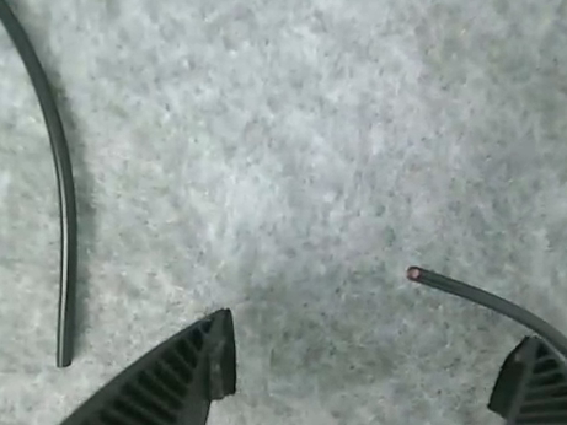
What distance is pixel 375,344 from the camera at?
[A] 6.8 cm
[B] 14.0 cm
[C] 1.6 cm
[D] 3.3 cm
B
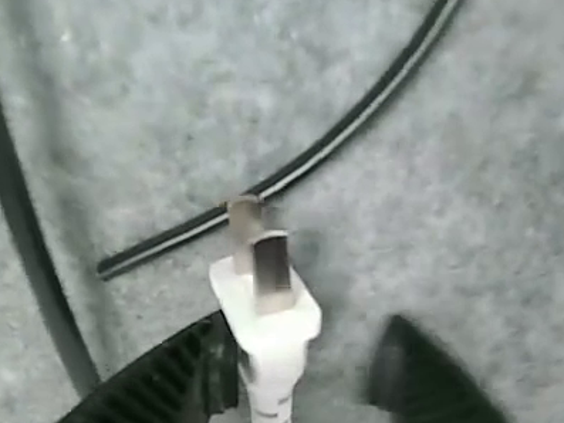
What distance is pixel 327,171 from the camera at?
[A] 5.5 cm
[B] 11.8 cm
B
